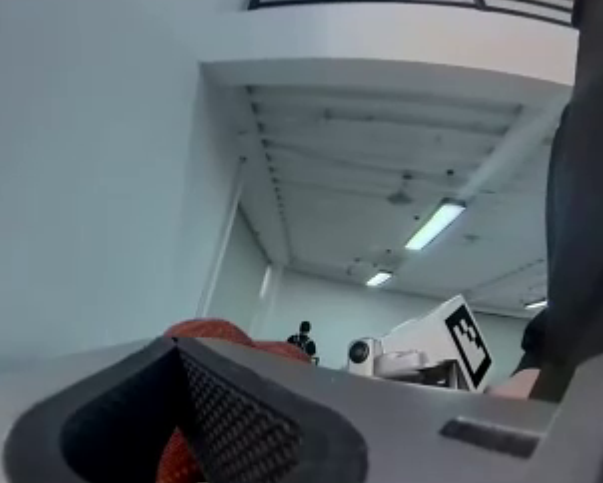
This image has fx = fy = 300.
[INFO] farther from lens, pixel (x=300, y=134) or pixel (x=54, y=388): pixel (x=300, y=134)
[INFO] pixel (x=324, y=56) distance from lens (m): 1.37
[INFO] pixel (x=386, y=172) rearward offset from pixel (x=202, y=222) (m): 0.85
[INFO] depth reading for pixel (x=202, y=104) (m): 1.52
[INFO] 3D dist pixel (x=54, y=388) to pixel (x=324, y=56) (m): 1.62
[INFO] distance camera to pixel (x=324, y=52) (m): 1.38
